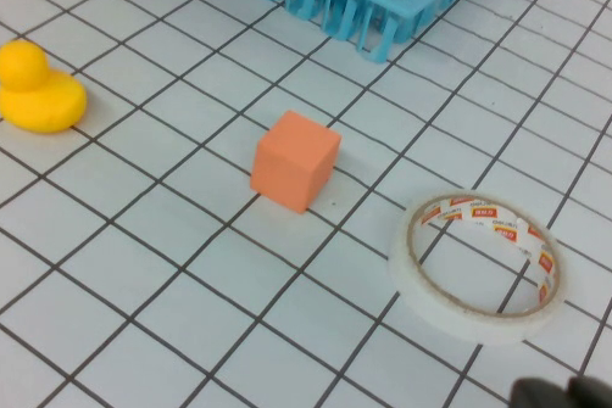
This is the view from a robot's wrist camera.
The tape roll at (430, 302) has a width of 93 mm.
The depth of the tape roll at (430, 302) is 382 mm.
